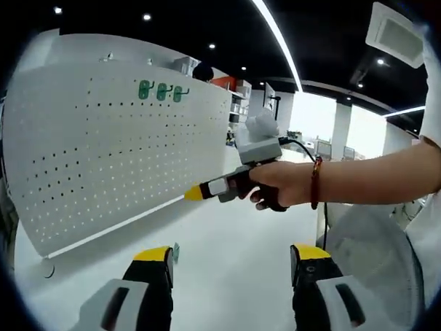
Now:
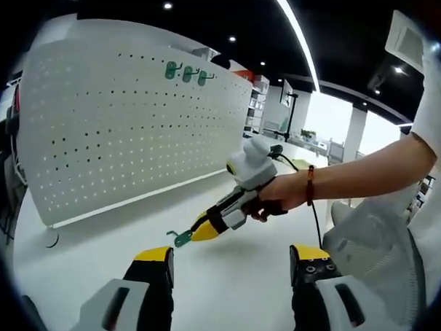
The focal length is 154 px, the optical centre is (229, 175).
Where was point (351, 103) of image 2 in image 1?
[334, 100]
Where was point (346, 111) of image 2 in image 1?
[330, 108]
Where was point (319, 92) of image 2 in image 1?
[301, 91]
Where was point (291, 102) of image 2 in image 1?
[274, 105]
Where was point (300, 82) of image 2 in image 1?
[282, 83]
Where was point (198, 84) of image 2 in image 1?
[173, 101]
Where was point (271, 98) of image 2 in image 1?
[254, 102]
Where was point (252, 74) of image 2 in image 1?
[234, 80]
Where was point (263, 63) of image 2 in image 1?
[244, 68]
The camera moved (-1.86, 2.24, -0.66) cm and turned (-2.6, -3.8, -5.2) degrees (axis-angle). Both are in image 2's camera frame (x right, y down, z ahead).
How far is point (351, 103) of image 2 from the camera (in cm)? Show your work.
Match in image 1: (334, 100)
Lens distortion: too large to triangulate
Depth by eye: about 386.1 cm
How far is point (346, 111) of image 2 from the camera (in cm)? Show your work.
Match in image 1: (330, 108)
Lens distortion: too large to triangulate
Depth by eye: about 405.2 cm
